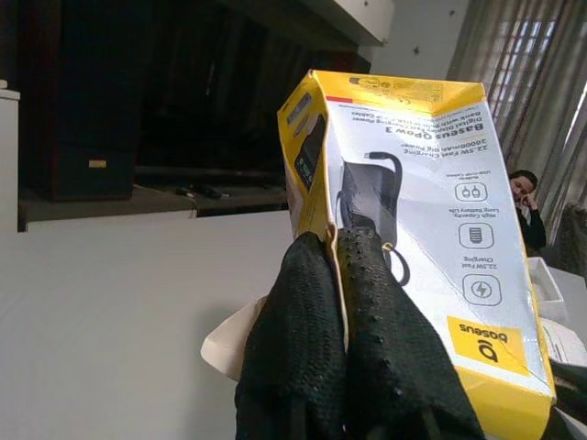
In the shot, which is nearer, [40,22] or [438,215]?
[438,215]

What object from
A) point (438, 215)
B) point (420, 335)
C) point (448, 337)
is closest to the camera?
point (420, 335)

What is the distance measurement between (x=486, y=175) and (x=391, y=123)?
0.146 feet

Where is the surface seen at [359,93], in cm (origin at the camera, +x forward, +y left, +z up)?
(16.7, -2.8, 5.8)

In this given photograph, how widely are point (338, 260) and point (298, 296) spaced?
1.7 cm

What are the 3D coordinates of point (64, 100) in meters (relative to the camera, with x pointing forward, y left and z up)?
(0.884, 0.562, 0.292)

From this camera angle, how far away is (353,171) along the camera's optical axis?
5.54 inches

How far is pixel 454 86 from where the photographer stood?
17.2 centimetres

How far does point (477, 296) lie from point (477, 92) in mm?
98

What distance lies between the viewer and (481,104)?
0.16 metres

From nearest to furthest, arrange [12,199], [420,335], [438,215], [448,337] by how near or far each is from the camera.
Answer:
[420,335] < [448,337] < [438,215] < [12,199]

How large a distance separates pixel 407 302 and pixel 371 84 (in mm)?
131

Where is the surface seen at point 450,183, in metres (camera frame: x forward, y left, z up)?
(0.143, -0.060, 0.014)

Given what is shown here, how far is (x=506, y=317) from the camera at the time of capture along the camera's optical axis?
0.11m

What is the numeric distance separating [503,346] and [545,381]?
0.01 metres

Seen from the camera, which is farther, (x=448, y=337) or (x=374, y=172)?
(x=374, y=172)

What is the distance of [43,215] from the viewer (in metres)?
0.91

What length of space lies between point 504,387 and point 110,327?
36.3 cm

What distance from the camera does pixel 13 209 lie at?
2.764 feet

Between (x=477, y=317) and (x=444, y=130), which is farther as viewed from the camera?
(x=444, y=130)

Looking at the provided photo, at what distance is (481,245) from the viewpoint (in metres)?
0.12

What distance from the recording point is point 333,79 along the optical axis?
0.558ft

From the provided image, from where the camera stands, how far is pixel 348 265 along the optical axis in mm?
76
